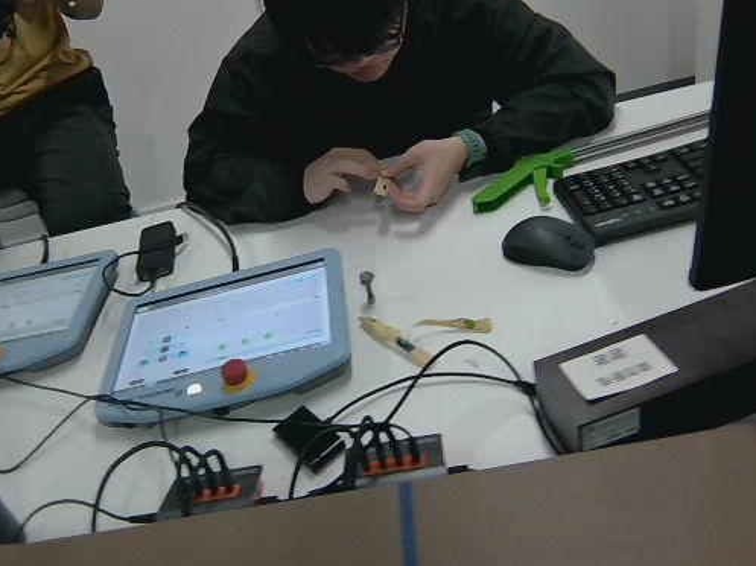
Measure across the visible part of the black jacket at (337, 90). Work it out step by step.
Actual size ≈ 60.8 cm
Edges: (192, 123), (572, 37)
Size in the image = √((572 - 192)² + (123 - 37)²) = 390 px
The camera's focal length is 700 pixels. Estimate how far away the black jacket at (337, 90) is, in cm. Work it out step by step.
Depth = focal length · actual size / size in the image = 700 · 60.8 / 390 = 109.1 cm
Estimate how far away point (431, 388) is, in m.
0.719
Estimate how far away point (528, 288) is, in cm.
80.2
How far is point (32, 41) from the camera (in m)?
1.435
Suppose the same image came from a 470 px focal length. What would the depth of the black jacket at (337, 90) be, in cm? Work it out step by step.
Depth = focal length · actual size / size in the image = 470 · 60.8 / 390 = 73.3 cm
